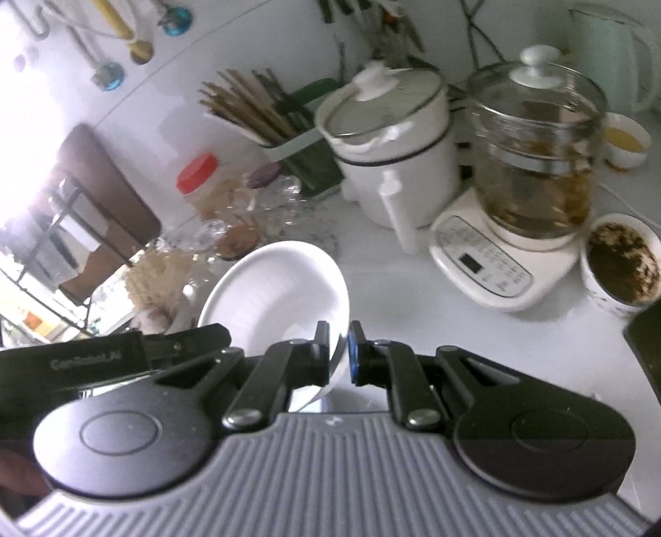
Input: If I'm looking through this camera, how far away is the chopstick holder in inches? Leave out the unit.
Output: 20.2
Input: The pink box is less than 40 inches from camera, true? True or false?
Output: no pink box in view
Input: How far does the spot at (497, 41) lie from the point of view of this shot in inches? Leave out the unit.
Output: 19.3
